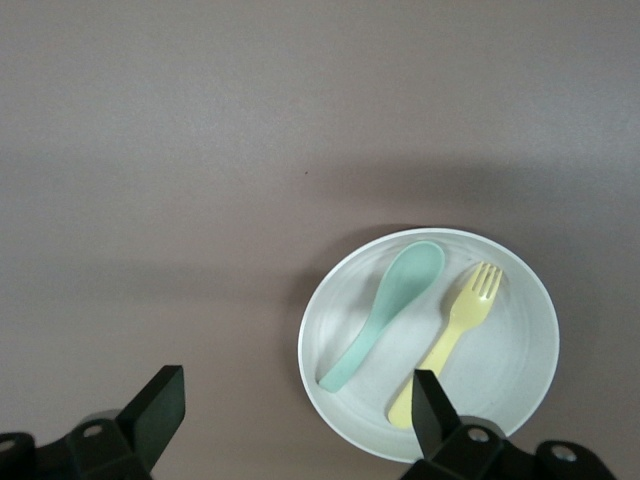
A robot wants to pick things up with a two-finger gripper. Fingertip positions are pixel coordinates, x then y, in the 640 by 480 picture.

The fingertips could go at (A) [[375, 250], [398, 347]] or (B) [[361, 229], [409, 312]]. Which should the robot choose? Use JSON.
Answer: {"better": "B", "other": "too_narrow"}

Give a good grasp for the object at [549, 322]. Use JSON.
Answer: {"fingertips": [[375, 221], [400, 322]]}

